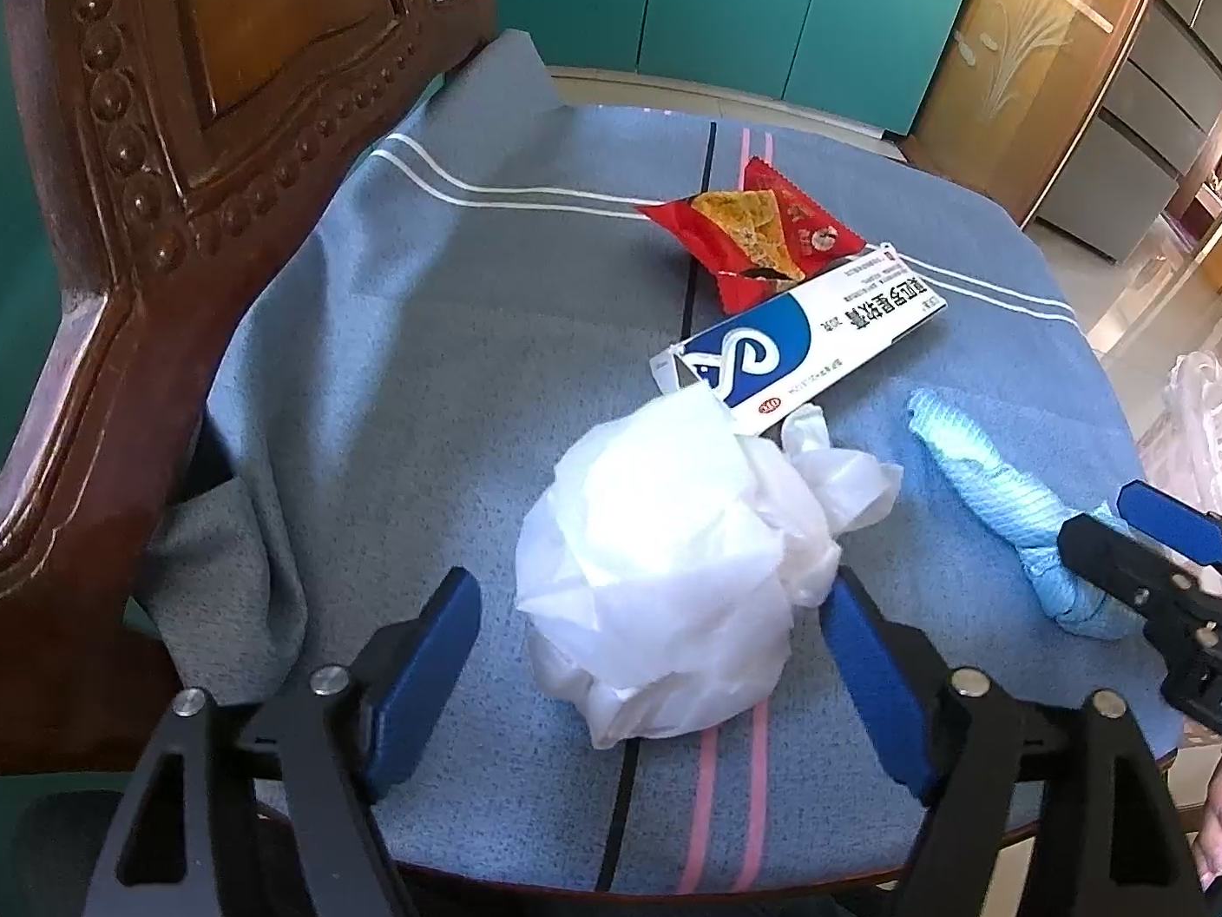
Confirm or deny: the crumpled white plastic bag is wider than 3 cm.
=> yep
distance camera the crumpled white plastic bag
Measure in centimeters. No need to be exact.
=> 9 cm
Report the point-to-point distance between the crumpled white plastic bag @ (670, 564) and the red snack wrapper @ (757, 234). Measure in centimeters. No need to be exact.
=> 17 cm
